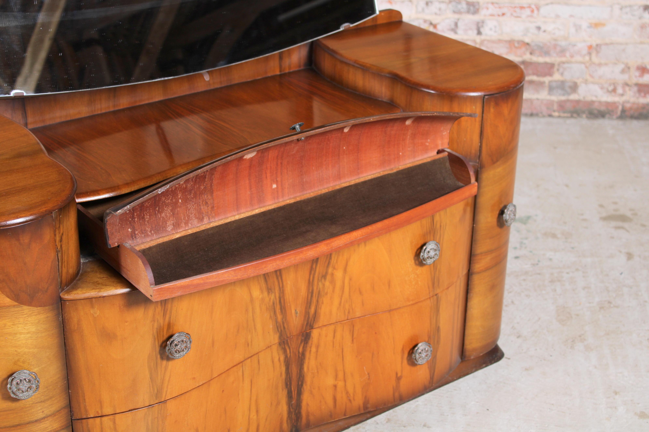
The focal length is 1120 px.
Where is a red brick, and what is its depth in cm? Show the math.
Position in the image: (588, 109)
Edge pixels: (556, 107), (620, 110)
Size in the image = √((620 − 556)² + (110 − 107)²) = 64 px
Real size ≈ 19.7 cm
Distance from the camera = focal length × real size / size in the image = 1120 × 19.7 / 64 = 344.8 cm
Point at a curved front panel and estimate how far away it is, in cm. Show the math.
Position in the image: (251, 315)
Edge pixels: (69, 373), (468, 243)
Size in the image = √((468 − 69)² + (373 − 243)²) = 420 px
Real size ≈ 67.9 cm
Distance from the camera = focal length × real size / size in the image = 1120 × 67.9 / 420 = 181.1 cm
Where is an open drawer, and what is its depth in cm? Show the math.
Position in the image: (283, 203)
Edge pixels: (98, 252), (458, 155)
Size in the image = √((458 − 98)² + (252 − 155)²) = 373 px
Real size ≈ 60.4 cm
Distance from the camera = focal length × real size / size in the image = 1120 × 60.4 / 373 = 181.4 cm
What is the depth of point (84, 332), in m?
1.70
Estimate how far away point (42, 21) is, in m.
1.87
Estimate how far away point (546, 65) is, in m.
3.42
